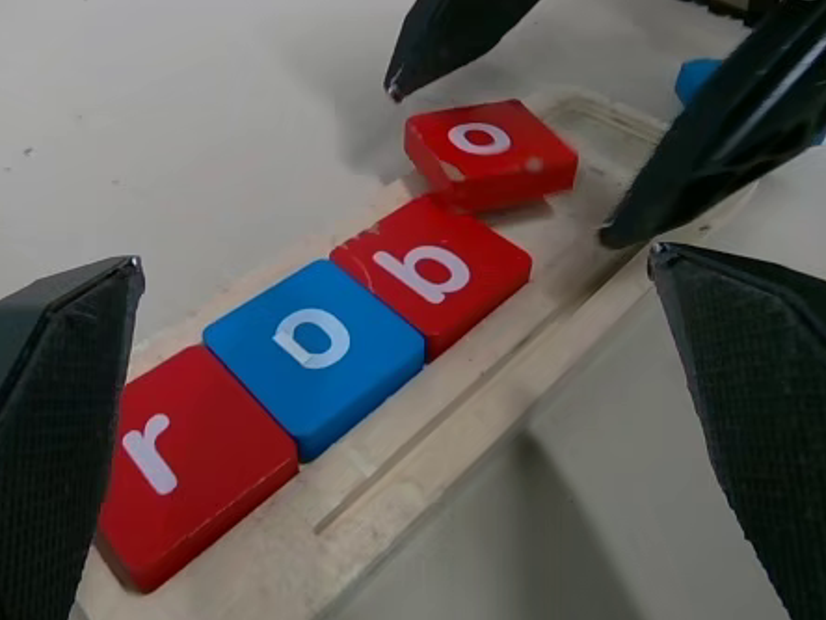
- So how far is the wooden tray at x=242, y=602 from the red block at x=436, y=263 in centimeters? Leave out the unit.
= 7.4
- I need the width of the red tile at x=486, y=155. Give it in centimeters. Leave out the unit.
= 3.5
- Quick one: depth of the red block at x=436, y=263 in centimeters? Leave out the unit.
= 15.1
